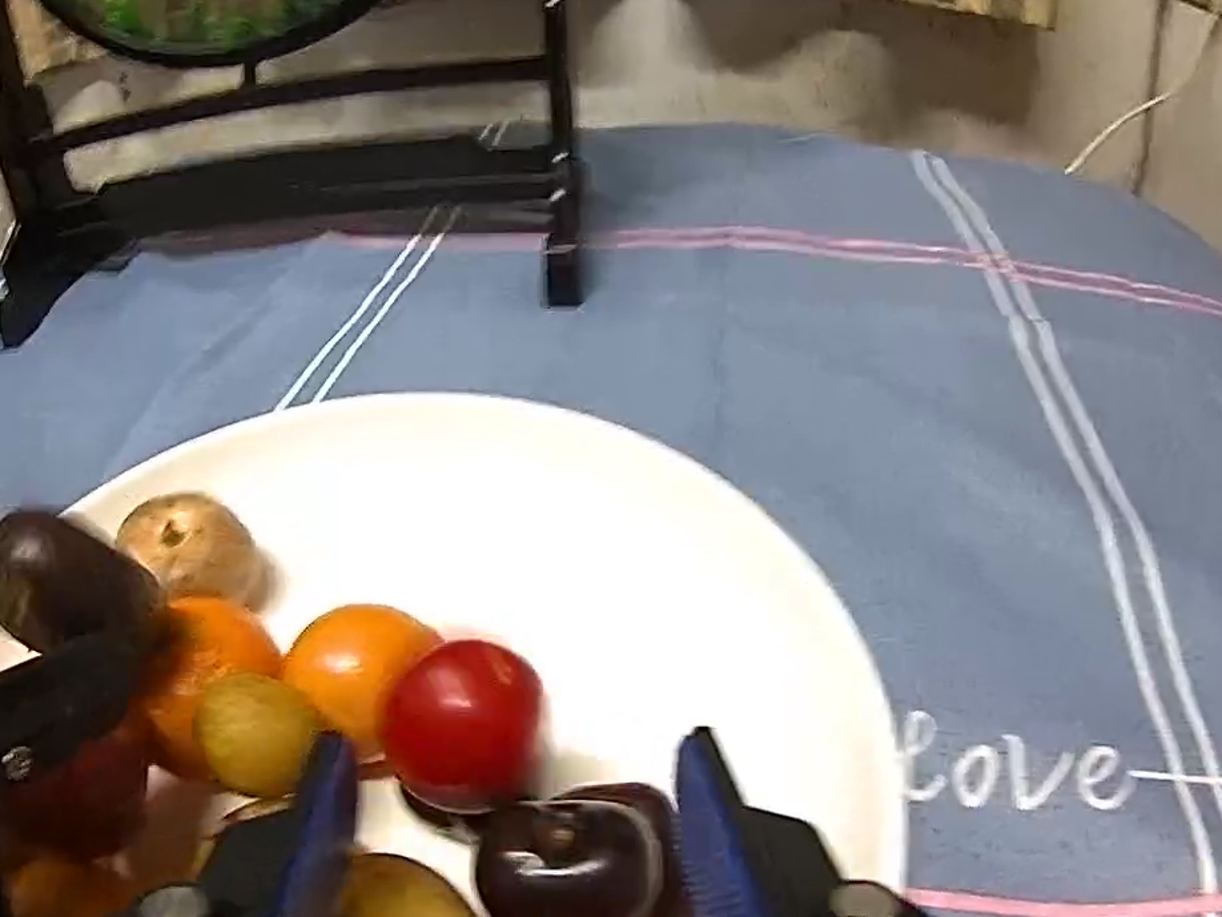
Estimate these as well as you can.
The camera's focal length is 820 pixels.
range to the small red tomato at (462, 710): 0.15 m
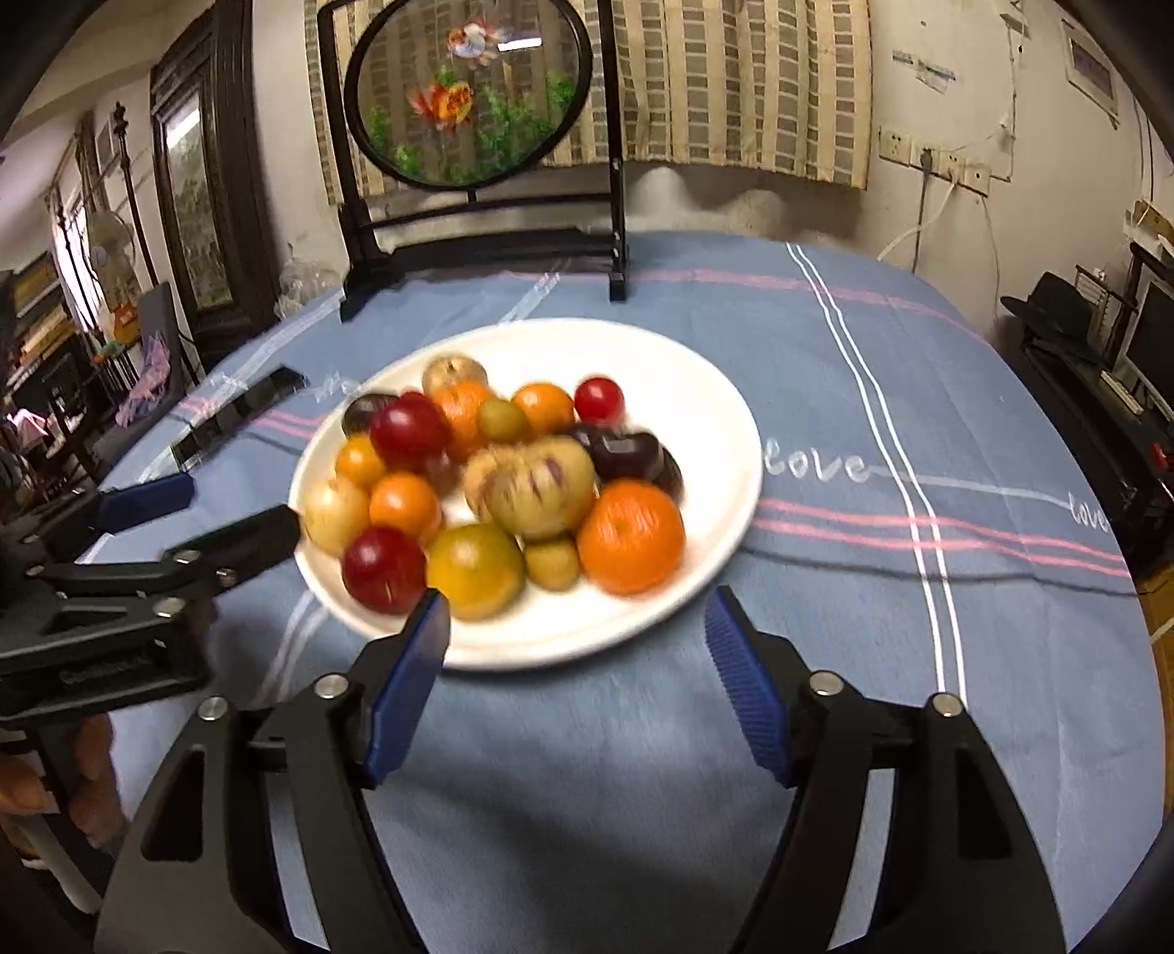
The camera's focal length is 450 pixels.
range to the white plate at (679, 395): 0.27 m
